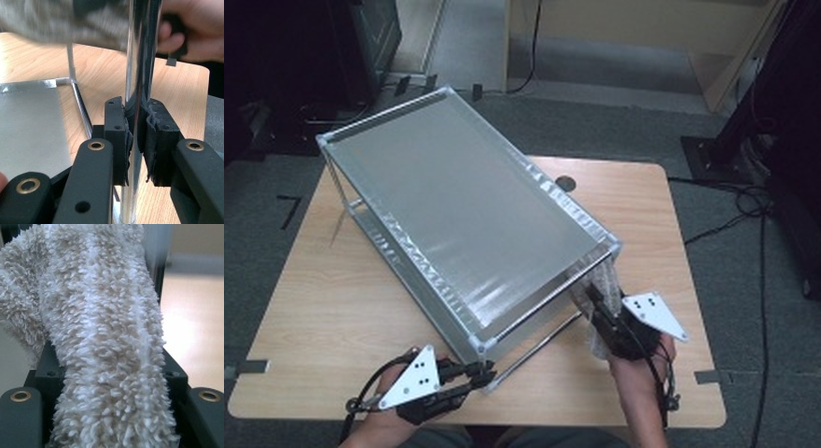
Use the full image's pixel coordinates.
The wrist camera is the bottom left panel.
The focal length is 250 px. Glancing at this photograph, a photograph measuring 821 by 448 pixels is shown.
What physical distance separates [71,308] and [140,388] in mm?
34

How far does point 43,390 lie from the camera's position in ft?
0.236

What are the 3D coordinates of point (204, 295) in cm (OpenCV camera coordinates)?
(15.1, -6.6, 43.1)

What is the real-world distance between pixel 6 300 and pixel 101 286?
40 millimetres

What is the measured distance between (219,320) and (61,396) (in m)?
0.344

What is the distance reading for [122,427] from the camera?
0.064 m

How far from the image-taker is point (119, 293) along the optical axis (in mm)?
82

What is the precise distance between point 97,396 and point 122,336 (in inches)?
0.77

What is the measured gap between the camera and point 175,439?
6.9 centimetres

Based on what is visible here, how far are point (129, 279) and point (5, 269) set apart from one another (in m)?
0.052

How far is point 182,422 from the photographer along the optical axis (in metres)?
0.075

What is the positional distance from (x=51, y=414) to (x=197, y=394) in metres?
0.044

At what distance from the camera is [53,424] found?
69 millimetres

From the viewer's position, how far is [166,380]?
7.7 cm

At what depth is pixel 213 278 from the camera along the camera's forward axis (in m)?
0.487

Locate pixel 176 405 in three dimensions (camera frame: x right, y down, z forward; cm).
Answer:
(2.0, 2.1, 7.7)

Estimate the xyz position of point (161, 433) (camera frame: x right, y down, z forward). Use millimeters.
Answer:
(13, 26, 67)

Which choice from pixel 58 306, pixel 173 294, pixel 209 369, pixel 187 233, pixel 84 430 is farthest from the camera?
pixel 187 233

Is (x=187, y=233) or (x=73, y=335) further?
(x=187, y=233)

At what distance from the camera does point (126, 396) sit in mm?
68

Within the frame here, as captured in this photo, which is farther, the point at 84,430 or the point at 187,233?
the point at 187,233

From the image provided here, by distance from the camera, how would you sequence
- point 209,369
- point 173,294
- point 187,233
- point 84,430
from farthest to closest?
point 187,233, point 173,294, point 209,369, point 84,430

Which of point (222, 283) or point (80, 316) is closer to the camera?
point (80, 316)
